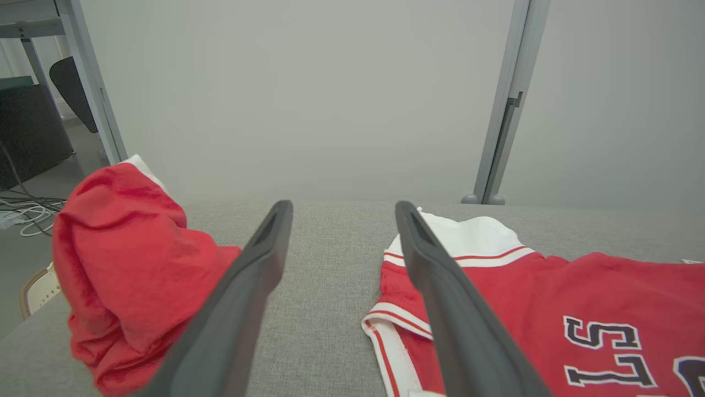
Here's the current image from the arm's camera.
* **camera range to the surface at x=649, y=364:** 18.3 centimeters
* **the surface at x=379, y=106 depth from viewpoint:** 65.2 centimeters
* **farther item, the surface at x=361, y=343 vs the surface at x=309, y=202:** The surface at x=309, y=202
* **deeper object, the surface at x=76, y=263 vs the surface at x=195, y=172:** The surface at x=195, y=172
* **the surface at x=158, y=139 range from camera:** 75.6 centimeters
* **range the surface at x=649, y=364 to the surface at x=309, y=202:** 40.2 centimeters
